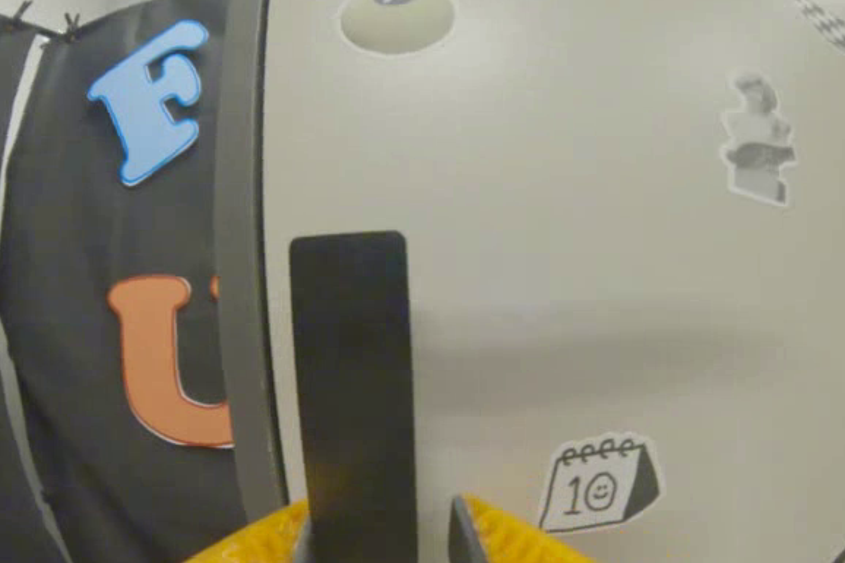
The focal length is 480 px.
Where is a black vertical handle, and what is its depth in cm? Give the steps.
Location: (353, 399)
Endpoints: (303, 440), (414, 435)
Apparent size = sqrt((414 - 303)**2 + (440 - 435)**2) = 111 px
Real size ~ 2.9 cm
Depth = focal length * real size / apparent size = 480 * 2.9 / 111 = 12.5 cm
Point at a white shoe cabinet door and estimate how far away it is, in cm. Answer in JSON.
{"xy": [626, 268], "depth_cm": 13.4}
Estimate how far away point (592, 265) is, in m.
0.137
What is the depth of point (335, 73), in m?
0.153
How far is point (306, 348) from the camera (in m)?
0.118
